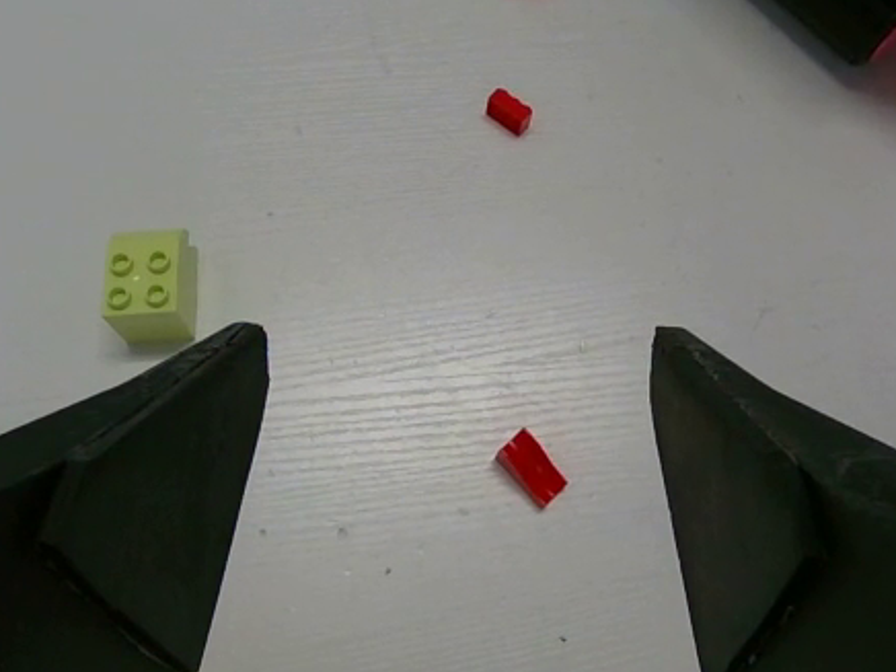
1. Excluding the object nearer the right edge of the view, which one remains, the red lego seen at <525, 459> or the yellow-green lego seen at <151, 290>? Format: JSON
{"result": "the yellow-green lego"}
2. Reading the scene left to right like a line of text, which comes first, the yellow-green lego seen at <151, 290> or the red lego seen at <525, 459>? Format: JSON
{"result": "the yellow-green lego"}
